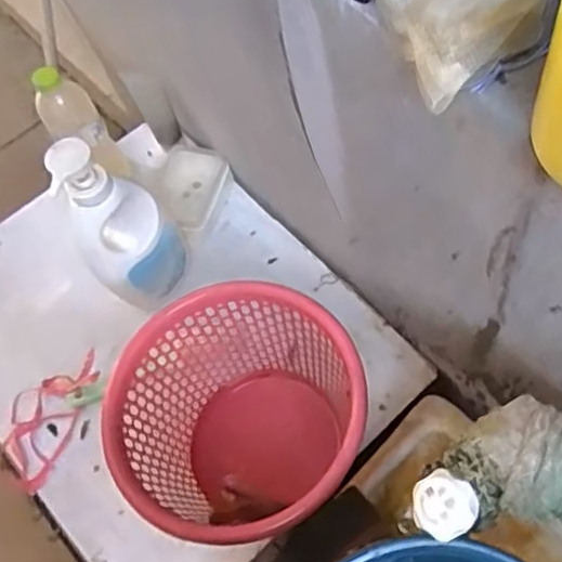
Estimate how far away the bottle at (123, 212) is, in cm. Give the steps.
Endpoints: (52, 142), (166, 297)
Real size ≈ 22.3 cm
Size in pixels = √((166 − 52)² + (297 − 142)²) = 192 px
Focal length ≈ 680 px
Depth = focal length × real size / size in pixels = 680 × 22.3 / 192 = 79.0 cm
